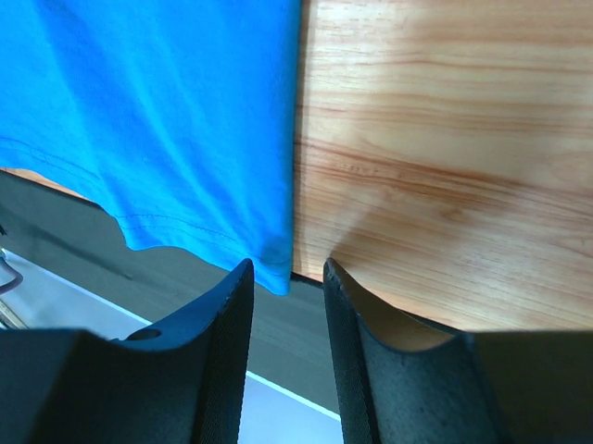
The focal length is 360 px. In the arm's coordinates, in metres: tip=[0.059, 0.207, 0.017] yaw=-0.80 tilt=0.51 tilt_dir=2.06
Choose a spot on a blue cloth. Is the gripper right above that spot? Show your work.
Blue cloth: at (151, 105)
Going straight down, the gripper lands at: (293, 264)
Gap right in the image ≈ -0.062 m
Gap up in the image ≈ 0.057 m
Image right, in the arm's axes = (cos(yaw), sin(yaw)) = (cos(-0.80), sin(-0.80)) = (0.697, -0.717)
Image up, in the arm's axes = (-sin(yaw), cos(yaw)) = (0.717, 0.697)
Move = gap right × image right + gap up × image up = -0.062 × (0.697, -0.717) + 0.057 × (0.717, 0.697) = (-0.002, 0.084) m
Goal = tip + move = (0.059, 0.207) + (-0.002, 0.084) = (0.057, 0.291) m
Distance to move = √((-0.002)² + 0.084²) = 0.084 m
Lined up (within 0.02 m)? 0.084 ≥ 0.02, so no
